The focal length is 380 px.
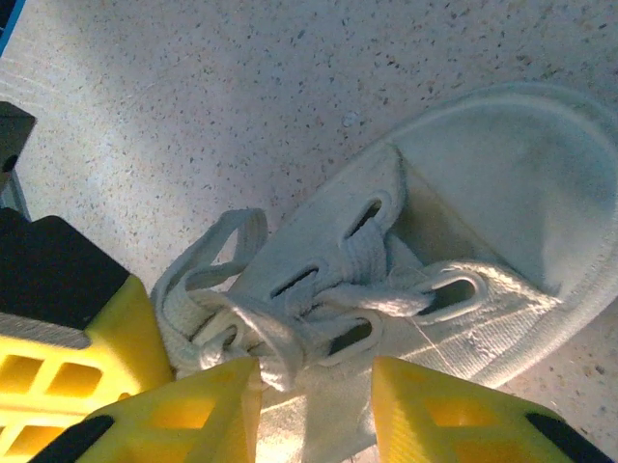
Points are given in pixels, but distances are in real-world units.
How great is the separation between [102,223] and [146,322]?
0.23 m

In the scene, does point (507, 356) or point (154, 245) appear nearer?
point (507, 356)

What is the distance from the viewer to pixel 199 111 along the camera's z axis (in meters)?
0.25

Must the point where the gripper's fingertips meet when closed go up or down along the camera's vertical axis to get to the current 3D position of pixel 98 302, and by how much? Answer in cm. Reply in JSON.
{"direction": "up", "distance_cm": 1.7}

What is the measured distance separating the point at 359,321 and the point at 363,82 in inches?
5.01

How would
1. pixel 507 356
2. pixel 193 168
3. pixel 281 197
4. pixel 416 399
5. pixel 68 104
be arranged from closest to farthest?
pixel 416 399, pixel 507 356, pixel 281 197, pixel 193 168, pixel 68 104

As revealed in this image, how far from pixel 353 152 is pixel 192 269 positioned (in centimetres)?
9.8

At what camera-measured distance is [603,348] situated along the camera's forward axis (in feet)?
0.42

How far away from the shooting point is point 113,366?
0.09 meters

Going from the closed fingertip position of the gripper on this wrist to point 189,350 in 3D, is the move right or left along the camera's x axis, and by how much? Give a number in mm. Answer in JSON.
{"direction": "left", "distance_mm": 38}

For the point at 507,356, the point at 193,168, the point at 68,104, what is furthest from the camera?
the point at 68,104

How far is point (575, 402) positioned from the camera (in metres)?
0.13

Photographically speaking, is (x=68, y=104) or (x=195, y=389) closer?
(x=195, y=389)

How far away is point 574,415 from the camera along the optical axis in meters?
0.13

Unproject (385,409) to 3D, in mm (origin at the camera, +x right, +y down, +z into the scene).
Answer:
(16, 36, 78)

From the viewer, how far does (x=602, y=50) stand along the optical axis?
5.36 inches

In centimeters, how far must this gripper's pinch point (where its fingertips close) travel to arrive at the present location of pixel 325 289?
2.9

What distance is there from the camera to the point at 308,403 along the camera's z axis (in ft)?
0.37

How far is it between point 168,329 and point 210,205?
0.13m

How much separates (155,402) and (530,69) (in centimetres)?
17.0

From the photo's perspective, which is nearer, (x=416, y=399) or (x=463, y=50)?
(x=416, y=399)

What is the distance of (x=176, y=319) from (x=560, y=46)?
0.17 meters

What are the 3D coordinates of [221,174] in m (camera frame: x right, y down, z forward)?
(-0.055, -0.038, 0.236)

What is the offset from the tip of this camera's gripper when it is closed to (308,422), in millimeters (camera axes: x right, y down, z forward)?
(-2, 21, 20)

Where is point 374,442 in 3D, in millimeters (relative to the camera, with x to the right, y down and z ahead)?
(20, 64, 115)

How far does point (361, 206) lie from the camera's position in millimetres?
129

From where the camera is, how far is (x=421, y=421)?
6.1cm
